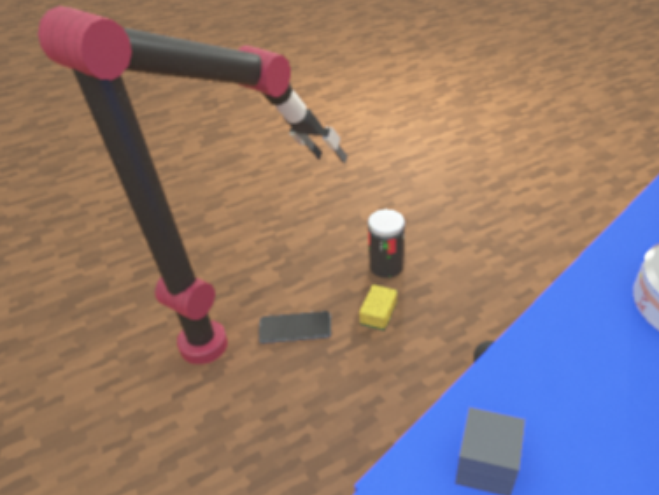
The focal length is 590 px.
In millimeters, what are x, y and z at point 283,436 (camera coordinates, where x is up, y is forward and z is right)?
(-340, 1058, -82)

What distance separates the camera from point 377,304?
122.8 cm

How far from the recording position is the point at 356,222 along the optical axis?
1.501m

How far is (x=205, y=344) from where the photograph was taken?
3.902 ft

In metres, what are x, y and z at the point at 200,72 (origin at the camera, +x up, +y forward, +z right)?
(0.266, 0.964, -0.194)

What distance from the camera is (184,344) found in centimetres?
119.4

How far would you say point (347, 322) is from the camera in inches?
49.25

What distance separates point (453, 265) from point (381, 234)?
216 millimetres

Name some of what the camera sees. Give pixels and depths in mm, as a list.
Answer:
- sponge (379, 308): 1220 mm
- phone (295, 327): 1241 mm
- jar (386, 244): 1267 mm

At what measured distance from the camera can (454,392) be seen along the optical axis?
36.4 cm

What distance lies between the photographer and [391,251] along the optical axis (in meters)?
1.281

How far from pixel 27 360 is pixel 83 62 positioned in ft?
2.347

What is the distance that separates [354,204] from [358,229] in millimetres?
101

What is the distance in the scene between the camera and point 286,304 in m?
1.303
